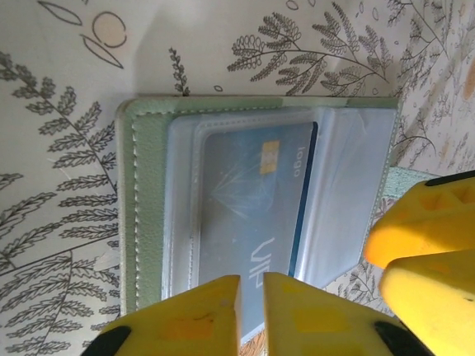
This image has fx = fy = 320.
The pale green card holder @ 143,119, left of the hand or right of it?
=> left
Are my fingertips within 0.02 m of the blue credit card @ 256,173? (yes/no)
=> No.
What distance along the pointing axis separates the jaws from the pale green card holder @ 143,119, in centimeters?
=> 0.6
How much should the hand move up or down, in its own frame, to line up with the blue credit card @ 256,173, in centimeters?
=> up by 2.6
